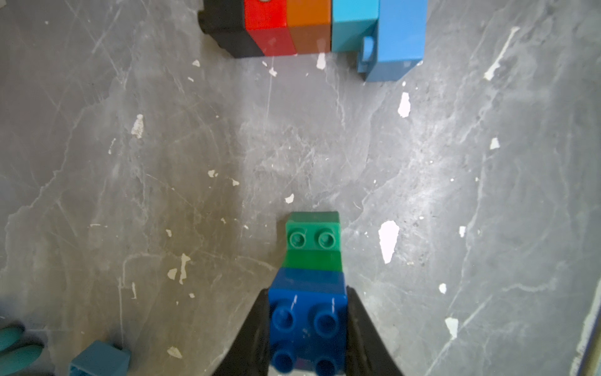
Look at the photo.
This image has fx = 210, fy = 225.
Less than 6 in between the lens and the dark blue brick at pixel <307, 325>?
yes

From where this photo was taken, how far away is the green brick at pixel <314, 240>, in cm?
It's 11.6 cm away.

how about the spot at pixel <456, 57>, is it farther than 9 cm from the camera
yes

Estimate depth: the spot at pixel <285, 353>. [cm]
Depth: 7.8 cm.

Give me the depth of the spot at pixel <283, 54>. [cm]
It's about 12.3 cm away.

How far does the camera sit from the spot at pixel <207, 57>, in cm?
13.0 cm.

